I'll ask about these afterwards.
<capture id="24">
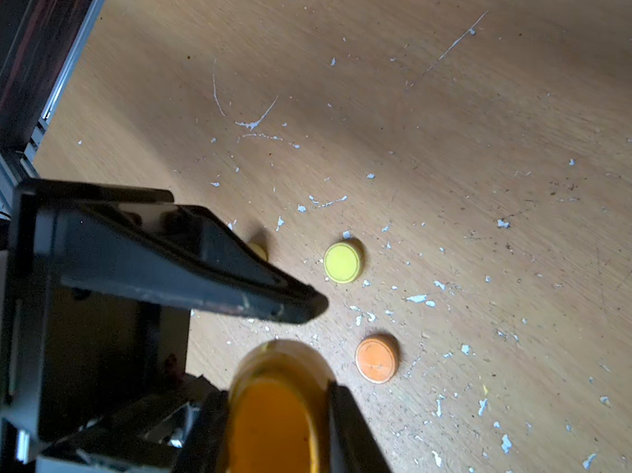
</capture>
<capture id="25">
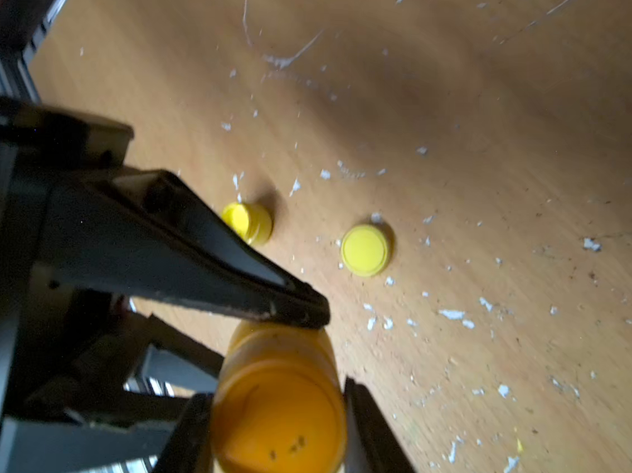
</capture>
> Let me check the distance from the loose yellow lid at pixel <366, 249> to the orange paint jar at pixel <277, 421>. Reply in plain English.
Straight-line distance, the loose yellow lid at pixel <366, 249> to the orange paint jar at pixel <277, 421>: 18.5 centimeters.
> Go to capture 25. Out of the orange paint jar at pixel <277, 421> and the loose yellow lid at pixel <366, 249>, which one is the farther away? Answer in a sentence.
Given the orange paint jar at pixel <277, 421> and the loose yellow lid at pixel <366, 249>, the farther one from the lens is the loose yellow lid.
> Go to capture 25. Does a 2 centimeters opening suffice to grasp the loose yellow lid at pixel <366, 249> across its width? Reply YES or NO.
NO
